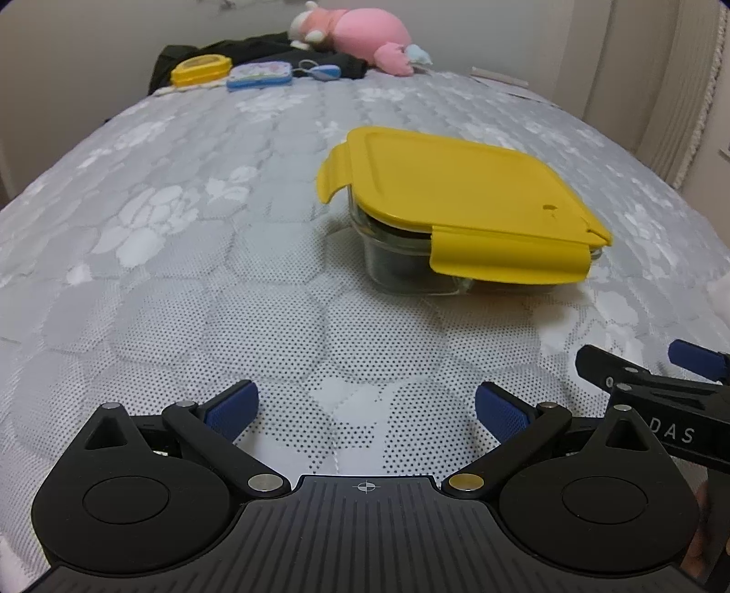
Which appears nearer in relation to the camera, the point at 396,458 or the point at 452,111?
the point at 396,458

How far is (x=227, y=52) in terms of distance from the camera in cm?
73.2

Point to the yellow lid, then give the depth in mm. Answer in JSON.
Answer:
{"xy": [461, 192], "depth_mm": 208}

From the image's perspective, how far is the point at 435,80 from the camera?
87.2 centimetres

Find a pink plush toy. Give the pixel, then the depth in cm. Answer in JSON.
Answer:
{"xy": [360, 32], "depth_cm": 79.8}

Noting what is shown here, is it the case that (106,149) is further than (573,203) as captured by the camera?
Yes

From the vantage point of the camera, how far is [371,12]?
2.645 ft

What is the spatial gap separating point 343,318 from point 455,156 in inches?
6.18

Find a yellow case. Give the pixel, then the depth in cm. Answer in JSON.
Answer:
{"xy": [200, 70], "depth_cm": 63.2}

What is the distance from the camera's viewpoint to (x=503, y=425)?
113mm

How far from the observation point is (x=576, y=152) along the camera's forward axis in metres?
0.560

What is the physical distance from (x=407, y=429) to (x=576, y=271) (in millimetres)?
142

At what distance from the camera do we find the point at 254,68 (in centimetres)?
62.8

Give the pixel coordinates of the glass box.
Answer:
(410, 269)

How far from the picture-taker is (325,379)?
0.580 ft

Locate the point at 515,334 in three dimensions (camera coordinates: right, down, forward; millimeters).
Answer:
(100, 22, 212)

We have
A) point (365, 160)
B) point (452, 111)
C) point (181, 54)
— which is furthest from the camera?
point (181, 54)

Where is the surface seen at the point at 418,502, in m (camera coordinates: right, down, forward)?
(0.010, 0.038, 0.056)

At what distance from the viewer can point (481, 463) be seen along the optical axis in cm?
6.8

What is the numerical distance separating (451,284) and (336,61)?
0.775 metres

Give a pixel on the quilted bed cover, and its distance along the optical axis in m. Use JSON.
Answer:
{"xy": [191, 292], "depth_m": 0.207}

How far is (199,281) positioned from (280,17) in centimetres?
131.8

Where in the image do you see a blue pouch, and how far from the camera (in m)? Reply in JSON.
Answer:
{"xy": [259, 75], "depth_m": 0.613}
